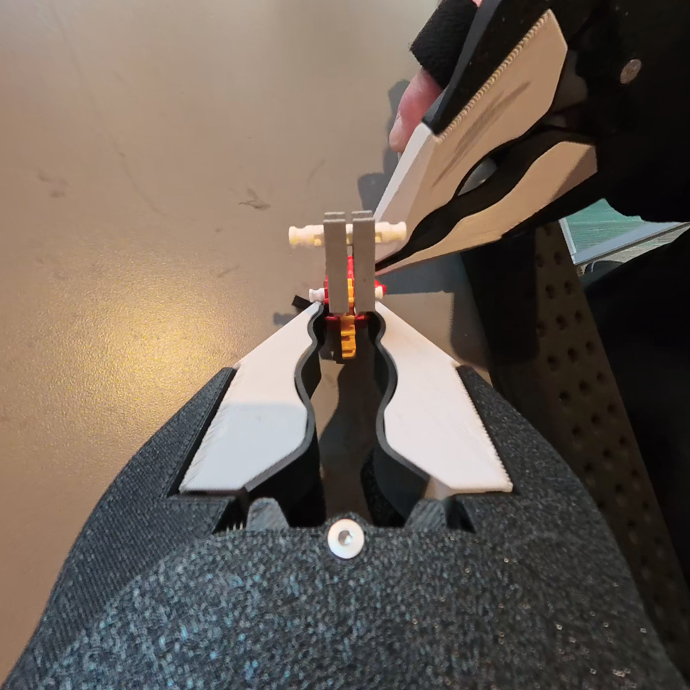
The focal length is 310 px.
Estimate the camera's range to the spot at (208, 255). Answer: About 13.9 centimetres.
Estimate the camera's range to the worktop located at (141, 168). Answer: About 13.4 centimetres.
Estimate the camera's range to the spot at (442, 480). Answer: About 6.4 centimetres.
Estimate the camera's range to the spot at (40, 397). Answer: About 10.9 centimetres.
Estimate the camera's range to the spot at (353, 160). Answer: About 18.0 centimetres.
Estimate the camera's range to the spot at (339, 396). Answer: About 15.1 centimetres.
